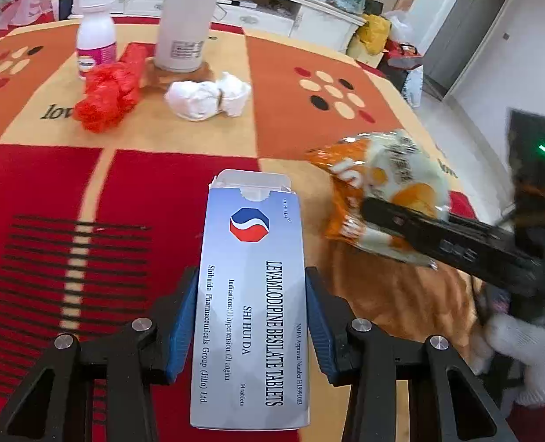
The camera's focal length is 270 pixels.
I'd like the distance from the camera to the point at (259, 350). 95 mm
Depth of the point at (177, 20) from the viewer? 228 mm
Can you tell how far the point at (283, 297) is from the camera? 108 mm
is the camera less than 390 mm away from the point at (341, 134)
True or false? true
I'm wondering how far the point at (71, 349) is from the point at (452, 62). 4586 mm
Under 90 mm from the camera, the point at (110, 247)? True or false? false
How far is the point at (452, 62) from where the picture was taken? 2839 mm
